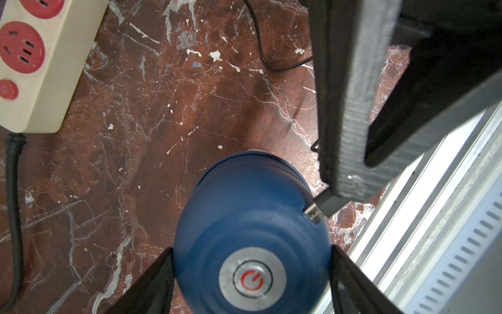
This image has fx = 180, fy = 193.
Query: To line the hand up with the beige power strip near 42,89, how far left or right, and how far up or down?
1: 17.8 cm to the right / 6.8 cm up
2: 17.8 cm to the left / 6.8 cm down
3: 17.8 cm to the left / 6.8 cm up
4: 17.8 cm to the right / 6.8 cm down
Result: 3
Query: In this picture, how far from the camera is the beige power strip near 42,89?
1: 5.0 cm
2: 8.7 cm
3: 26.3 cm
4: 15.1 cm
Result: 4
